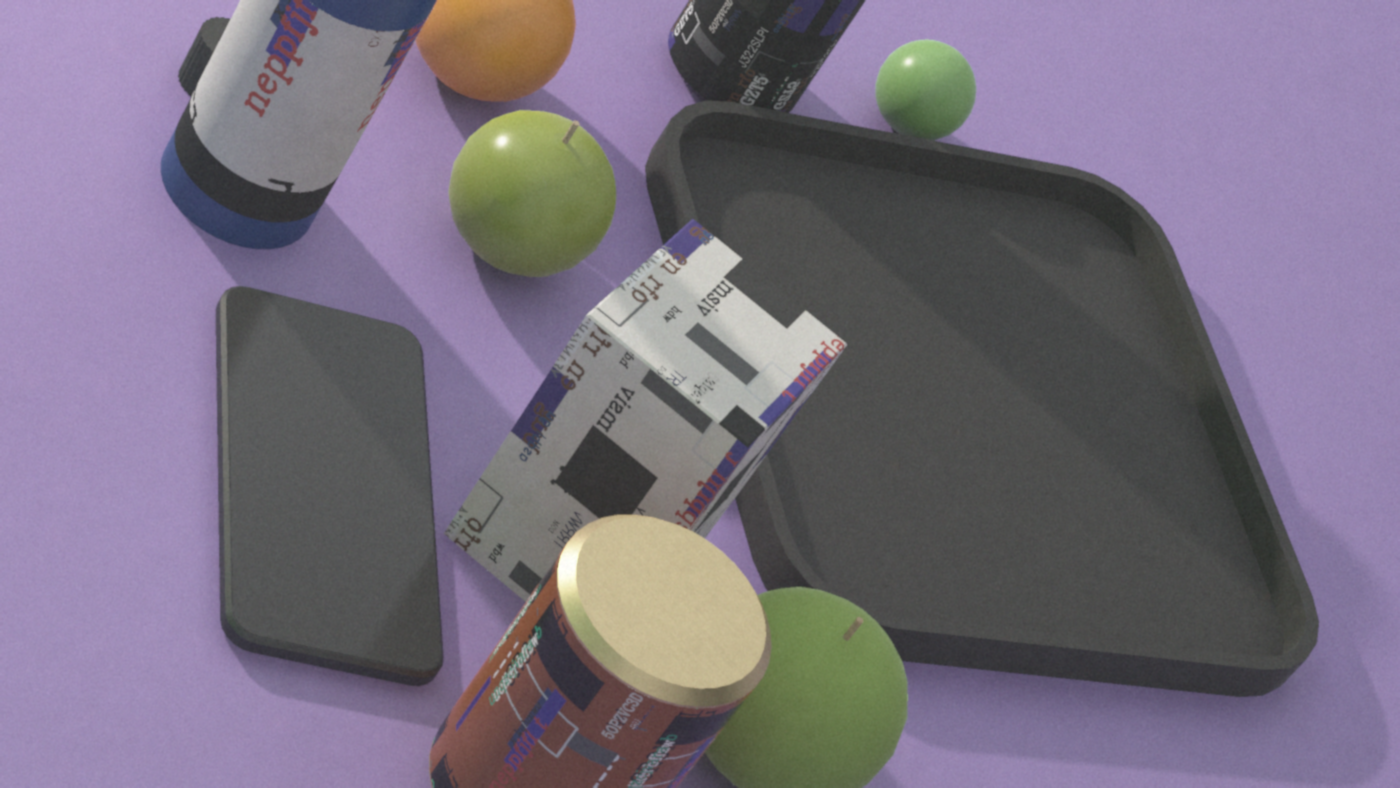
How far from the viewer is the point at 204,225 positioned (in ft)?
4.182

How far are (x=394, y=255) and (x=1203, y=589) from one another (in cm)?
34.8

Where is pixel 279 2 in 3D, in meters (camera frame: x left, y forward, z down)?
(0.144, 1.211, -0.134)

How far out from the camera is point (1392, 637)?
143.8cm

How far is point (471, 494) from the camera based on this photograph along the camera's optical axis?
1.217 metres

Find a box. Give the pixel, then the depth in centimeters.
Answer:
[649,409], 116.2 centimeters

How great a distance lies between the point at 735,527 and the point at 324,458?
0.550ft

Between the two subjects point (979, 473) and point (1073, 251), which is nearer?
point (979, 473)

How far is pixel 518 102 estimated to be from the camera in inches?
55.34

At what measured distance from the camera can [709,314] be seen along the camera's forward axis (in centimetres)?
118.3

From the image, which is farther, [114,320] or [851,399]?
[851,399]

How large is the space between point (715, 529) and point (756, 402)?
14.1cm

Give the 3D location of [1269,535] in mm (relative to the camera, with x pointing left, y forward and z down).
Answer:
(-229, 1420, 57)

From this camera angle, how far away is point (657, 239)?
1.390 meters

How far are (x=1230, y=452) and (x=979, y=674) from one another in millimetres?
196

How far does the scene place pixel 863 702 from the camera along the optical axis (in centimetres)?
117.9

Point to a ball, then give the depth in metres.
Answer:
(925, 89), 1.479 metres

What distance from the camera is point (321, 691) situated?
1.161 m

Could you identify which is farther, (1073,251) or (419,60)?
(1073,251)
